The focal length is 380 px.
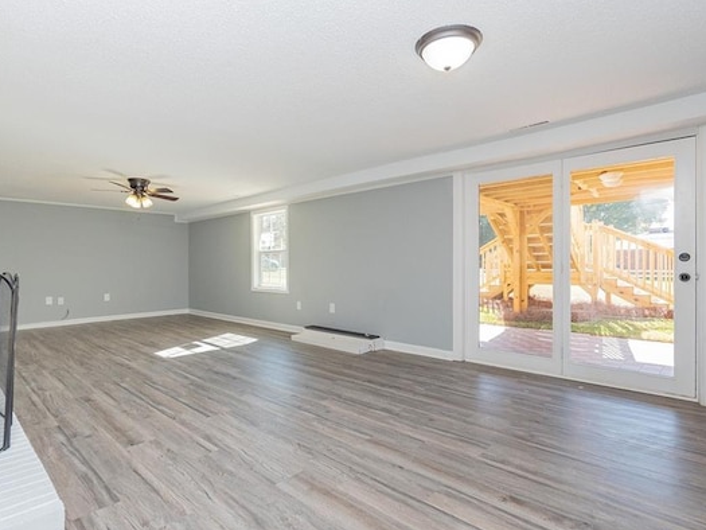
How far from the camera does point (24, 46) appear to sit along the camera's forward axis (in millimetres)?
1877

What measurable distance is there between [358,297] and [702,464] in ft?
11.8

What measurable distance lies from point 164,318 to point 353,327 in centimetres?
431

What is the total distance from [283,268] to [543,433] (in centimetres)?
464

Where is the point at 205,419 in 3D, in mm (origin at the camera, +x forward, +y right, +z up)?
(2618, -1028, -1066)

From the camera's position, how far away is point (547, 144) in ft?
11.2

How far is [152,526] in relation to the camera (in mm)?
1533

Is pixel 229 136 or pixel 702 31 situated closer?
pixel 702 31

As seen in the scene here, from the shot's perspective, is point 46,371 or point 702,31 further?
point 46,371

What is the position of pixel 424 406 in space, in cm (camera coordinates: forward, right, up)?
(290, 52, -106)

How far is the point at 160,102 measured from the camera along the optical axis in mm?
2605

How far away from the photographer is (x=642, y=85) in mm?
2575

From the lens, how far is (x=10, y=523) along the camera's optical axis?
1255mm

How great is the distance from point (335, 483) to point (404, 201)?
344 cm

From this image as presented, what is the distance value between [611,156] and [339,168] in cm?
268

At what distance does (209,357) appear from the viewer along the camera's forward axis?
4337mm

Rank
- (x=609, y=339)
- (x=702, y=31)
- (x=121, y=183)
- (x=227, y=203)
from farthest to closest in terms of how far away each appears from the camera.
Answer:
(x=227, y=203)
(x=121, y=183)
(x=609, y=339)
(x=702, y=31)

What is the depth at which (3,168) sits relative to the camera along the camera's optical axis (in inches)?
164

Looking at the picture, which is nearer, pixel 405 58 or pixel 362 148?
pixel 405 58

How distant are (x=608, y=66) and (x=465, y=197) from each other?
196 cm

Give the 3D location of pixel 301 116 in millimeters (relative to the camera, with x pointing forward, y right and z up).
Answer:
(2949, -400, 1147)

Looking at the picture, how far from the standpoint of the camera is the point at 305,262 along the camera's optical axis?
19.2 feet

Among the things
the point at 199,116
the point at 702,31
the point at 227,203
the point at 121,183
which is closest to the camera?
the point at 702,31
